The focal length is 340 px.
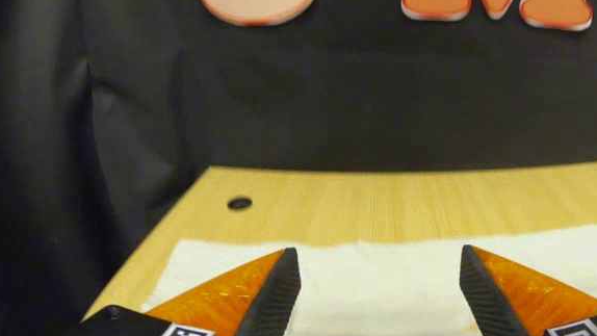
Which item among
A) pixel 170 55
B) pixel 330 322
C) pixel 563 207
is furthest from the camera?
pixel 170 55

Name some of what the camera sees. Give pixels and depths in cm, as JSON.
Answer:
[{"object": "table", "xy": [419, 198], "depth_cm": 60.0}, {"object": "white trousers", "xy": [378, 312], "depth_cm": 37.2}]

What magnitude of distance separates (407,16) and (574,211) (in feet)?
1.723

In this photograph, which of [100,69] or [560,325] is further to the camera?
[100,69]

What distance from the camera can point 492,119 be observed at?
55.7cm

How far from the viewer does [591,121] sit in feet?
1.578

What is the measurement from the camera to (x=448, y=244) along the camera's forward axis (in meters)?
0.466

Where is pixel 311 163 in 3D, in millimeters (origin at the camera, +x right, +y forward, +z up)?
(28, 745, 10)

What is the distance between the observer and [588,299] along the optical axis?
7.1 centimetres

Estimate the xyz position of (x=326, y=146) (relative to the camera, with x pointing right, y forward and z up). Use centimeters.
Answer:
(5.8, 70.4, 5.2)

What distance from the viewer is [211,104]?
2.327 ft

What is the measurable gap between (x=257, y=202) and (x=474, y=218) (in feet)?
1.300

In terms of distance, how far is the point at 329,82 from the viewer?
604 millimetres

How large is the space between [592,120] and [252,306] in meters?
0.729

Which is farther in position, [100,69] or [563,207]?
[100,69]

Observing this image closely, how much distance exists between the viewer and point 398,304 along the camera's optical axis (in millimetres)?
378

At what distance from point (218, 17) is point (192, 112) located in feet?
0.850

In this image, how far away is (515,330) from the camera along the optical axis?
7.1 centimetres
